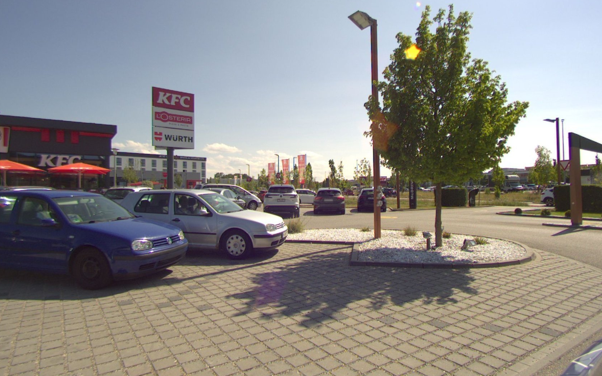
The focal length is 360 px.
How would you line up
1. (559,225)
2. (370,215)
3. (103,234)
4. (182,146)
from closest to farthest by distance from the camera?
(103,234)
(559,225)
(370,215)
(182,146)

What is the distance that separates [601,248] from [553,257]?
6.45 ft

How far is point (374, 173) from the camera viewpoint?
31.9 feet

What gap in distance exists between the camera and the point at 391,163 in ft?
26.9

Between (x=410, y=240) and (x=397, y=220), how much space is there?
259 inches

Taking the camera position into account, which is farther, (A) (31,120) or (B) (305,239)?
(A) (31,120)

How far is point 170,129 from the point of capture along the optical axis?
66.3m

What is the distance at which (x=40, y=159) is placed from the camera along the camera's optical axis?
28846 millimetres

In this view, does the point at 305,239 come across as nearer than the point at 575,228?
Yes

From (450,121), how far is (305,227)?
19.6 feet

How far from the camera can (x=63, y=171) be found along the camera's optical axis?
91.9 feet

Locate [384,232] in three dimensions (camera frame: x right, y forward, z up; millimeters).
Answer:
(2513, 10719, -1290)

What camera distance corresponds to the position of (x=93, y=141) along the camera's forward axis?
31.0m

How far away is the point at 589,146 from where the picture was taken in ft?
44.6

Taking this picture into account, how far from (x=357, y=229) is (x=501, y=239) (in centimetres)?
408

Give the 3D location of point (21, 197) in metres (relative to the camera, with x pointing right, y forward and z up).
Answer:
(-4.58, 5.79, -0.15)

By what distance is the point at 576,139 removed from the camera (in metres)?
12.9

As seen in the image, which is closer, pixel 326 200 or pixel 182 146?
pixel 326 200

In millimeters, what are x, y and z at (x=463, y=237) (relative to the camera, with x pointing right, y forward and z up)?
(4194, 9270, -1235)

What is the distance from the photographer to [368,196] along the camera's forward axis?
21.4 m

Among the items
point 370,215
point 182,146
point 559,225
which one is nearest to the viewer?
point 559,225

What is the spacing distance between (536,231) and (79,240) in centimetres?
1228

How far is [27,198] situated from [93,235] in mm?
1693
